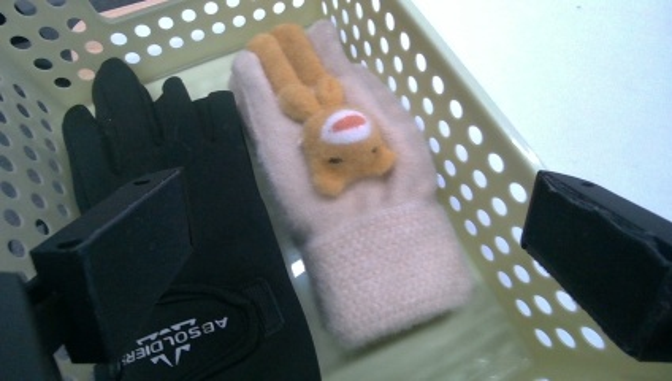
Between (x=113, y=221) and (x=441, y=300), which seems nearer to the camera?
(x=113, y=221)

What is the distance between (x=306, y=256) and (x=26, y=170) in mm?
148

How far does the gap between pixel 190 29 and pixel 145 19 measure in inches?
1.05

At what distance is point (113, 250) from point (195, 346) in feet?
0.317

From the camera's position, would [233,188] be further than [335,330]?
Yes

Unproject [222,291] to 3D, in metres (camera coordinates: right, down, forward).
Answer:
(-0.049, 0.044, 0.149)

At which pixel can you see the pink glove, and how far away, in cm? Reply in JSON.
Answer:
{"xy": [373, 238], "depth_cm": 15.4}

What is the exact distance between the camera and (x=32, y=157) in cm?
18.0

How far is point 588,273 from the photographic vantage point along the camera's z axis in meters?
0.072

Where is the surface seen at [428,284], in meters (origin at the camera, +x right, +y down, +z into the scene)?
(0.041, 0.041, 0.151)

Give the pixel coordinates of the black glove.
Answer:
(197, 238)

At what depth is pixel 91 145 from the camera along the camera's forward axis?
0.186 metres

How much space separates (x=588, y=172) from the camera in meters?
0.220

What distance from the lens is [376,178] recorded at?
0.544 feet

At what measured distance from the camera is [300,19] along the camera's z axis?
0.250 meters

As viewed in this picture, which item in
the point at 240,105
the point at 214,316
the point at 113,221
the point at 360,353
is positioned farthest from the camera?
the point at 240,105

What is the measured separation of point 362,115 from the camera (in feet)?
0.525

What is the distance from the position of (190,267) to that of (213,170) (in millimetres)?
50

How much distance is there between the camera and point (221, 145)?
185 millimetres
